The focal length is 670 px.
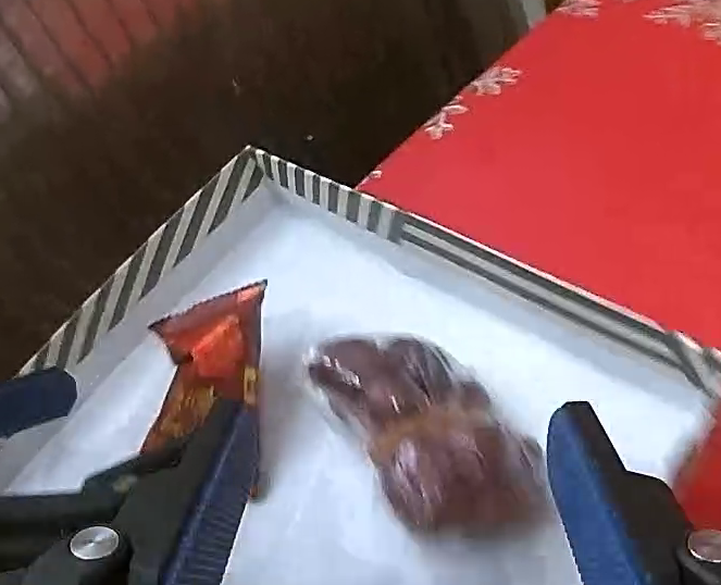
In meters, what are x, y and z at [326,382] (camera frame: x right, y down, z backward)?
(-0.010, 0.026, -0.191)

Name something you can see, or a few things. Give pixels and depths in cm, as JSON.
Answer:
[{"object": "red foil snack packet", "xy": [209, 374], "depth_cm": 22.8}, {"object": "striped-rim tray", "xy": [495, 276], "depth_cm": 20.9}]

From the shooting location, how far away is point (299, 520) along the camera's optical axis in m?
0.212

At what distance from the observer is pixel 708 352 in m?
0.154

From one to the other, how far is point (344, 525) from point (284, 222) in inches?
5.91

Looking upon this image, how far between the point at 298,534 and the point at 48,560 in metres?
0.144

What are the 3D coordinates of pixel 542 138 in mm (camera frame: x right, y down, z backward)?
(80, -68, -284)

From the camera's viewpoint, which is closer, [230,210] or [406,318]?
[406,318]

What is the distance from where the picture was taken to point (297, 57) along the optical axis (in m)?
0.495

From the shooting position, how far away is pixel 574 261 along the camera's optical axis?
0.236m

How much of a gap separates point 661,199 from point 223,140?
0.338 meters

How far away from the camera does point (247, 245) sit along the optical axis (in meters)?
0.309

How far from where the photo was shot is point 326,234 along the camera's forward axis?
28.7cm

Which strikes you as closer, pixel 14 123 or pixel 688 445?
pixel 688 445

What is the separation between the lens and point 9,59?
35.7 centimetres

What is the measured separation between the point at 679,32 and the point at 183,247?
0.868 ft

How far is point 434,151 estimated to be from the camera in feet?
1.000

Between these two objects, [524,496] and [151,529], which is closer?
[151,529]
